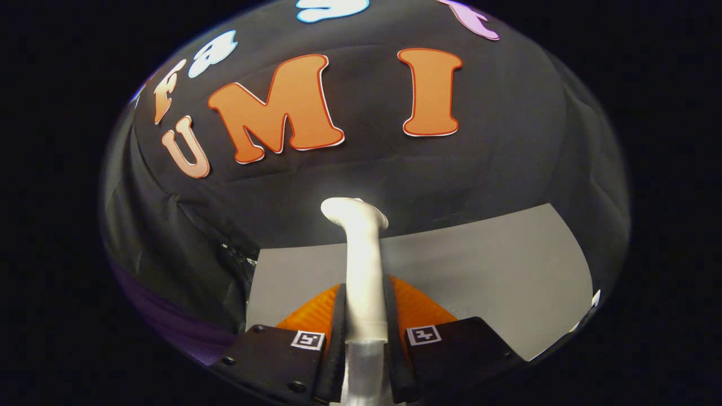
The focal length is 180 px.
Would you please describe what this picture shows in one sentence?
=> A fisheye view shows a gripper with orange and black fingers holding a long white object over a grey surface, with colourful letters, including an orange "UMI", on a black backdrop behind it.
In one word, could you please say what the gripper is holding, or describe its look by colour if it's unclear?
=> White
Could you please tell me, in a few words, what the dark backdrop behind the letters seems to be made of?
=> Black fabric or sheeting
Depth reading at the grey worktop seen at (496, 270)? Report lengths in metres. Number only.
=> 0.178
